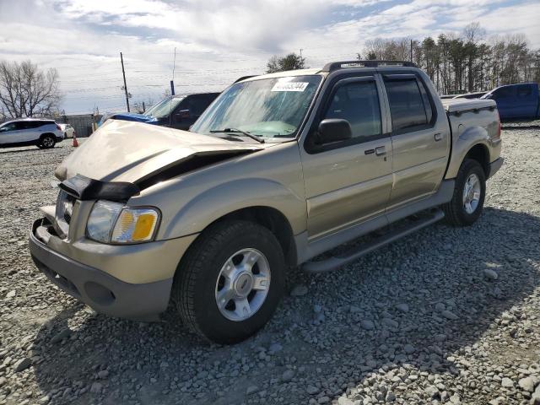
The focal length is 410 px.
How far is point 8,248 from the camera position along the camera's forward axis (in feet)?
16.0

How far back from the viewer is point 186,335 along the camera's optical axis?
3.02m

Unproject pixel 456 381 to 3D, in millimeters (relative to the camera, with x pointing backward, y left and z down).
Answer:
(-2402, -1087, 1043)

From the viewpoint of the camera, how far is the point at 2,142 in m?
20.4

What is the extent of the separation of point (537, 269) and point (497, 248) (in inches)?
21.9

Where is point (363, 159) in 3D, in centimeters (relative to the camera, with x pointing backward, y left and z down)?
(-356, -80, -37)

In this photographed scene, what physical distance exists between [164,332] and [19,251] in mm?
2748

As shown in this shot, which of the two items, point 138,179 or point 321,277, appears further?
point 321,277

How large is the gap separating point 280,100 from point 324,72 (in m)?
0.46

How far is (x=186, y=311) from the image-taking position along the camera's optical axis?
2.59m

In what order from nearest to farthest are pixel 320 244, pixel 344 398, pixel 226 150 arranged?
pixel 344 398, pixel 226 150, pixel 320 244

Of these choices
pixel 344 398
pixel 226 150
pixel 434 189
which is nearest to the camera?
pixel 344 398

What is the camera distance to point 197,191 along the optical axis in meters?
2.56

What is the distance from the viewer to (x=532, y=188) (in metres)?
6.52

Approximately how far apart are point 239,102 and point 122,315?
2.22m

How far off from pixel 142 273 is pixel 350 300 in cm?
178

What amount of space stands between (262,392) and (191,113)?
9.38 m

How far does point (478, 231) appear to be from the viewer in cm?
482

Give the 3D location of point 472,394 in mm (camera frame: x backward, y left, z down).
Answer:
(-2307, -1129, 1072)

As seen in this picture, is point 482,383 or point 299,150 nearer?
point 482,383

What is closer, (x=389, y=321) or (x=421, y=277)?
(x=389, y=321)

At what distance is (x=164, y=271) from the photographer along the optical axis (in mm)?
2482

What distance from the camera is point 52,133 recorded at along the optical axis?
70.8 ft
